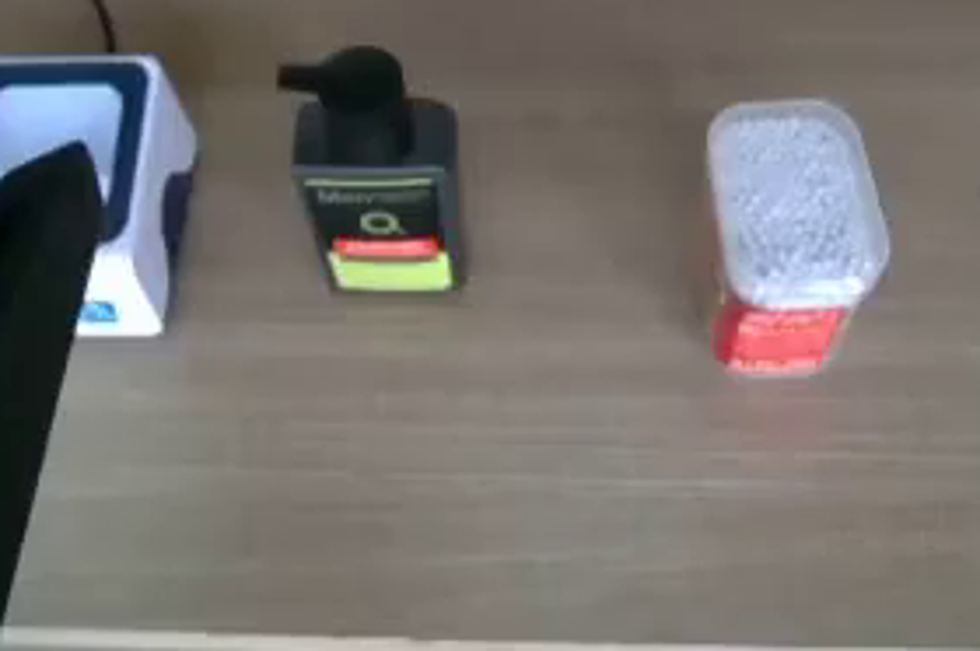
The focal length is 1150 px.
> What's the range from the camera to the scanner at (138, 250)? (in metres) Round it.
0.47m
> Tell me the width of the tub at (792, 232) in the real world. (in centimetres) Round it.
6cm
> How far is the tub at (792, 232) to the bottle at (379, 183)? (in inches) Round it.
6in
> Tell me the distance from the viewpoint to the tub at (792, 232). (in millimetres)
434mm
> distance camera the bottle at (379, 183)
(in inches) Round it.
17in
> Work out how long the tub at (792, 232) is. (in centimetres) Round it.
11cm
